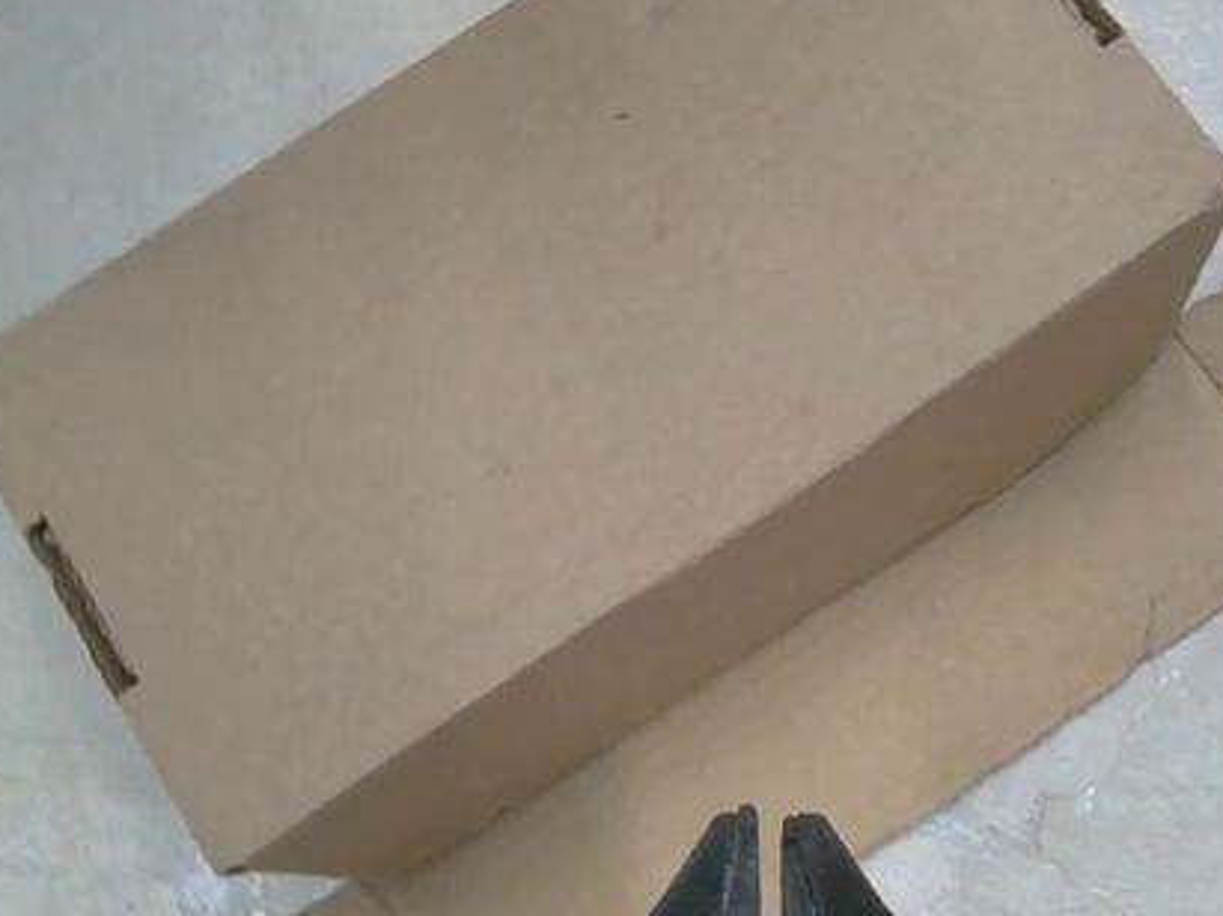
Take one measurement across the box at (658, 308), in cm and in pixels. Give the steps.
Actual span ≈ 17.8 cm
Edges: (103, 672), (1107, 16)
Apparent span = √((1107 − 103)² + (672 − 16)²) = 1199 px
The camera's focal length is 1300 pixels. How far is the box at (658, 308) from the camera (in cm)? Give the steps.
Depth = focal length × actual span / apparent span = 1300 × 17.8 / 1199 = 19.3 cm
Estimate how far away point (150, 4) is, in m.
0.26
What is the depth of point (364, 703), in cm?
18.2
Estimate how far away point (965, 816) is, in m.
0.23
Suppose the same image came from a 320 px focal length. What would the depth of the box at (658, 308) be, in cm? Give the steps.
Depth = focal length × actual span / apparent span = 320 × 17.8 / 1199 = 4.8 cm
